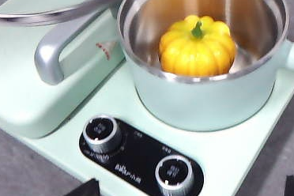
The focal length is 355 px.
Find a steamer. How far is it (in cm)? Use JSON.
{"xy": [204, 101], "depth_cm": 30.8}
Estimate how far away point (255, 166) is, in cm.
39.1
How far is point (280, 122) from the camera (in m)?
0.421
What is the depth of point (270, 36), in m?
0.334
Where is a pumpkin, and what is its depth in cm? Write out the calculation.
Pixel: (197, 46)
Endpoints: (159, 45), (236, 45)
Apparent size = 236 − 159 = 77 px
Actual size ≈ 7.9 cm
Distance = focal length × actual size ÷ apparent size = 355 × 7.9 ÷ 77 = 36.4 cm
